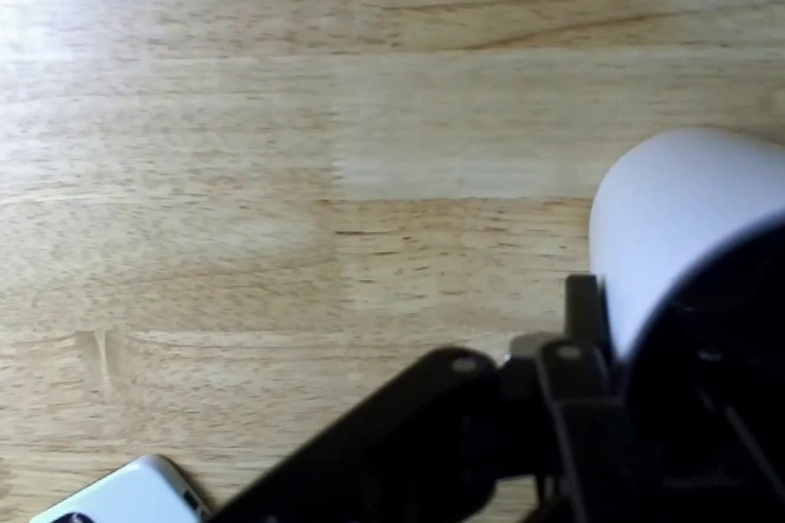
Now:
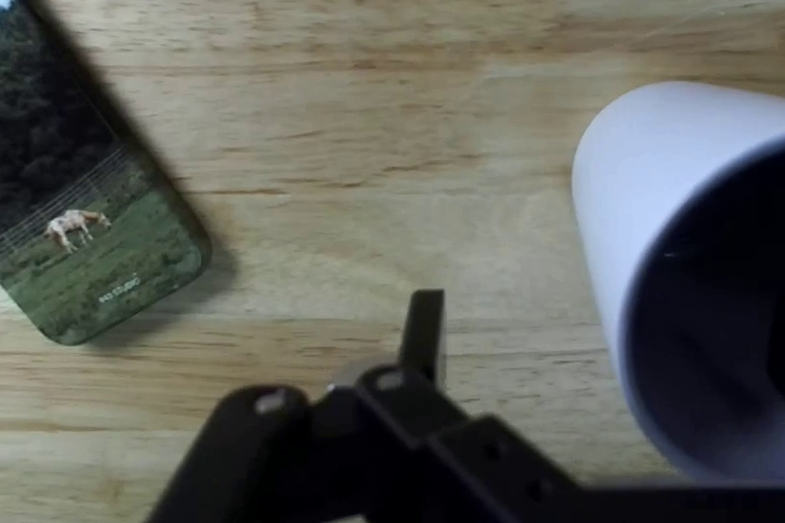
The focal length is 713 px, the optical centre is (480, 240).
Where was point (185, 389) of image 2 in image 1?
out of view
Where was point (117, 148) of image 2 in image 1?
out of view
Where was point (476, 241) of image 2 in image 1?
out of view
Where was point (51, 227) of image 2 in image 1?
out of view
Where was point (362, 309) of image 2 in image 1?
out of view
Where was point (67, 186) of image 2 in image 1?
out of view
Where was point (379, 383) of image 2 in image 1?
on the gripper
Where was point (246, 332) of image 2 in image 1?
out of view
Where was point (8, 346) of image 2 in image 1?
out of view
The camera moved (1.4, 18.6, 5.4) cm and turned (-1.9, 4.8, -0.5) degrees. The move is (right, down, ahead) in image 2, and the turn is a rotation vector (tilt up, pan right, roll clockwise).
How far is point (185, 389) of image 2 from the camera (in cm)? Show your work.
Match in image 1: out of view, so can't triangulate
Estimated depth ≈ 29.0 cm
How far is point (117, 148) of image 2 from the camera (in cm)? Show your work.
Match in image 1: out of view, so can't triangulate
Estimated depth ≈ 24.7 cm
